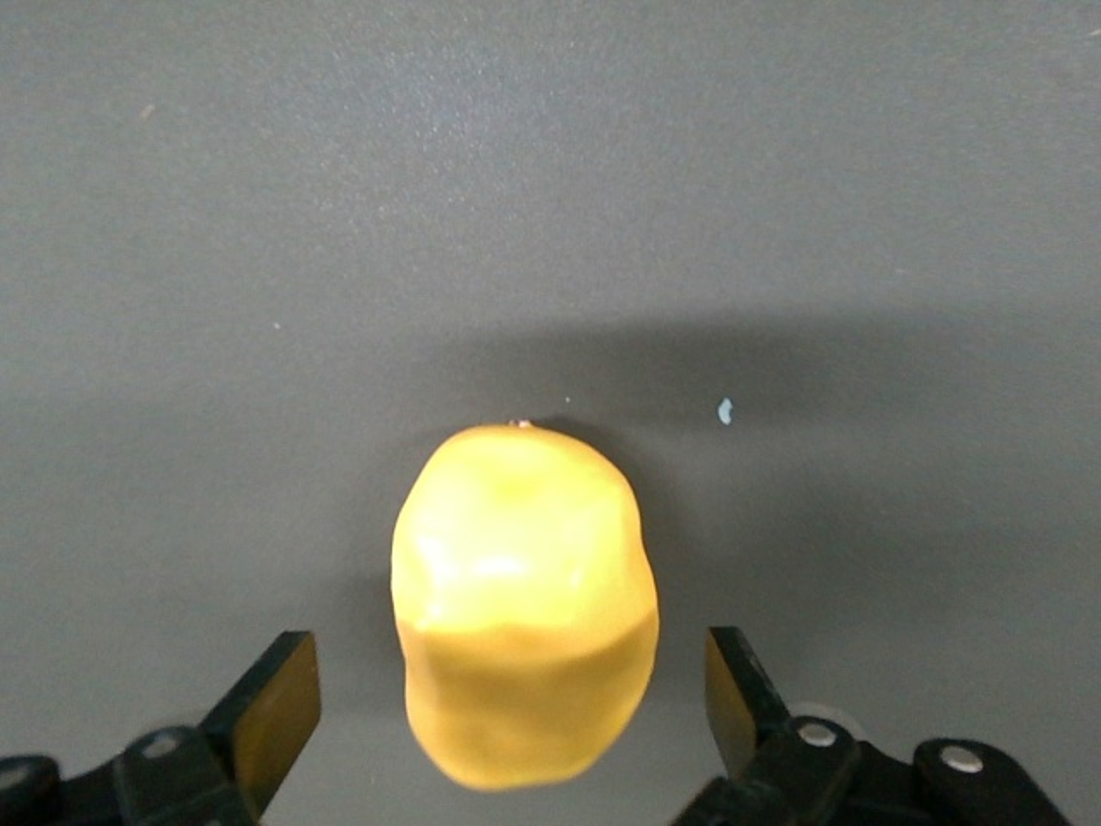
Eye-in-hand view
Estimate depth: the potato. Use inches. No need to be exact.
=> 6 inches.
Does the potato fit in 1.1 inches of space side to side? Write 1 for yes and 0 for no.
=> 0
